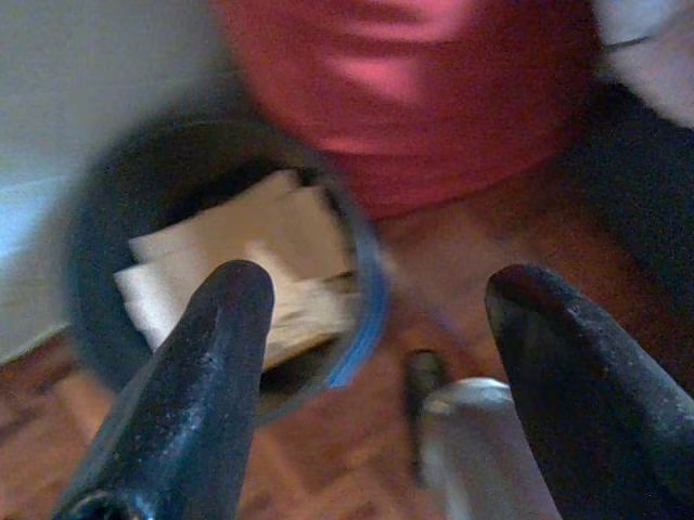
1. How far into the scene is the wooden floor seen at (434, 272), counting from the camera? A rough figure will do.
628 millimetres
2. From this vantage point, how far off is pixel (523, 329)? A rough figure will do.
86 millimetres
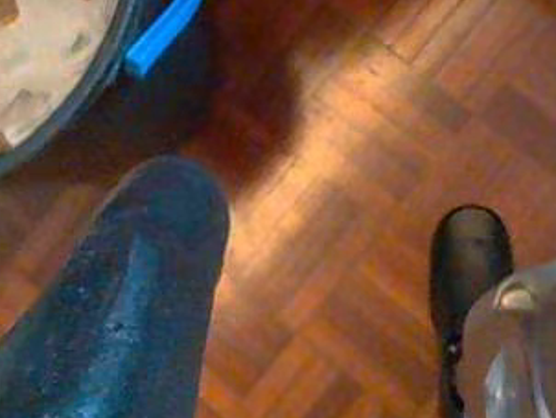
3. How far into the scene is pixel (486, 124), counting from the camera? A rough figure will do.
624 millimetres
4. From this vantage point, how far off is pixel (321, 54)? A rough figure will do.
652 millimetres
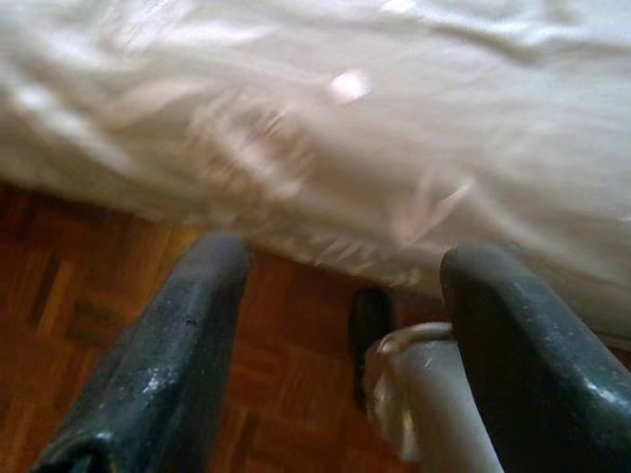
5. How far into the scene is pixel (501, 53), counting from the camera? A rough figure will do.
243 millimetres
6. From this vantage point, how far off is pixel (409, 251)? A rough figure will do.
272 millimetres
